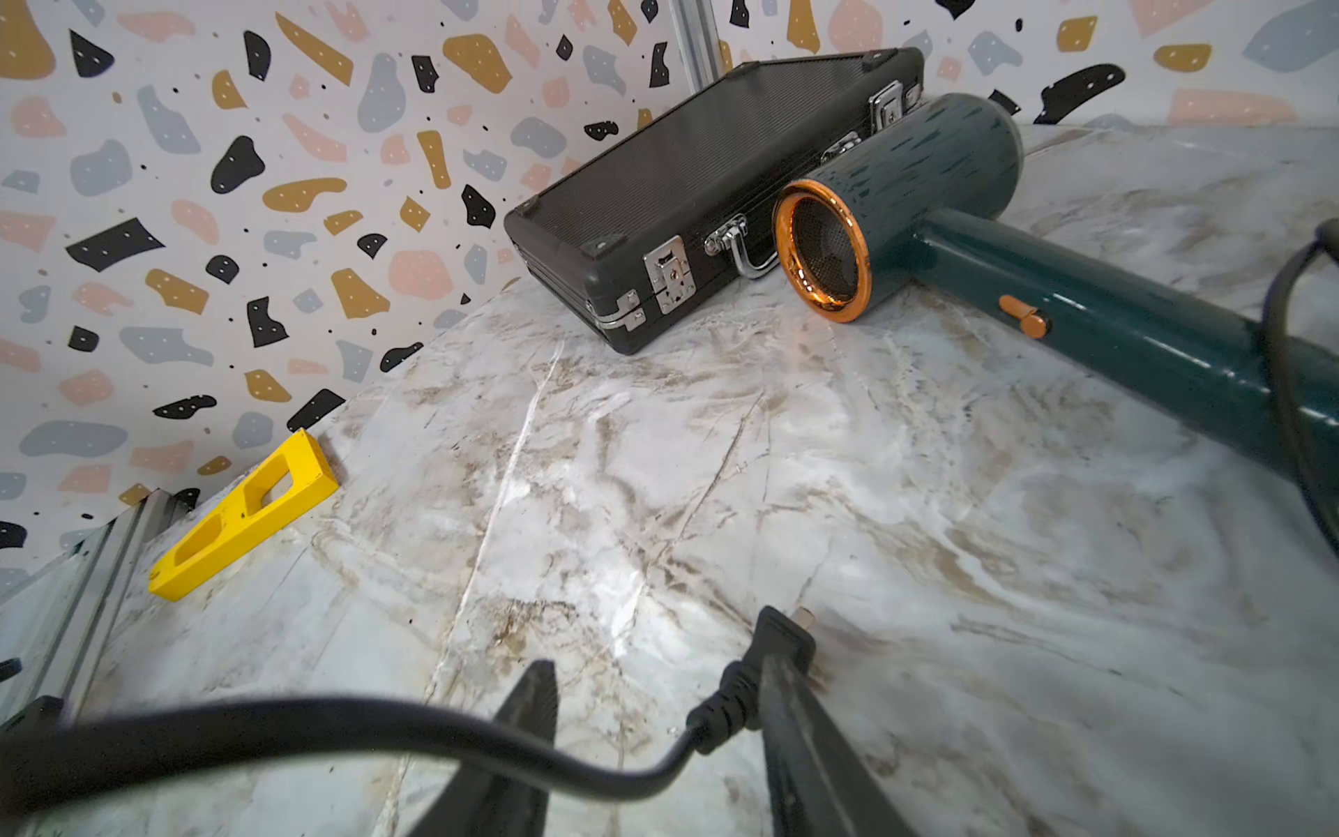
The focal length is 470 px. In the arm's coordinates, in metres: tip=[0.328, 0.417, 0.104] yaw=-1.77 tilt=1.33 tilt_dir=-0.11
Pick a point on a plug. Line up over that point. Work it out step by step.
Plug: at (727, 710)
Spot straight below the gripper: (750, 792)
Offset right in the image ≈ 0.003 m
Offset up in the image ≈ 0.009 m
Image right, in the arm's axes = (cos(yaw), sin(yaw)) = (cos(-1.77), sin(-1.77)) = (-0.198, -0.980)
Image up, in the arm's axes = (-sin(yaw), cos(yaw)) = (0.980, -0.198)
Move = offset right × image right + offset up × image up = 0.003 × (-0.198, -0.980) + 0.009 × (0.980, -0.198) = (0.008, -0.005) m
Target = tip + move = (0.328, 0.417) + (0.008, -0.005) = (0.336, 0.412) m
Length of the move = √(0.008² + (-0.005)²) = 0.009 m
Already lined up (within 0.02 m)? 0.009 < 0.02, so yes
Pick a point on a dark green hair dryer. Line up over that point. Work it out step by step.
Dark green hair dryer: at (886, 216)
Spot straight below the gripper: (750, 792)
Offset right in the image ≈ 0.106 m
Offset up in the image ≈ 0.189 m
Image right, in the arm's axes = (cos(yaw), sin(yaw)) = (cos(-1.77), sin(-1.77)) = (-0.198, -0.980)
Image up, in the arm's axes = (-sin(yaw), cos(yaw)) = (0.980, -0.198)
Move = offset right × image right + offset up × image up = 0.106 × (-0.198, -0.980) + 0.189 × (0.980, -0.198) = (0.164, -0.141) m
Target = tip + move = (0.328, 0.417) + (0.164, -0.141) = (0.492, 0.276) m
Length of the move = √(0.164² + (-0.141)²) = 0.216 m
Already lined up (within 0.02 m)? 0.216 ≥ 0.02, so no
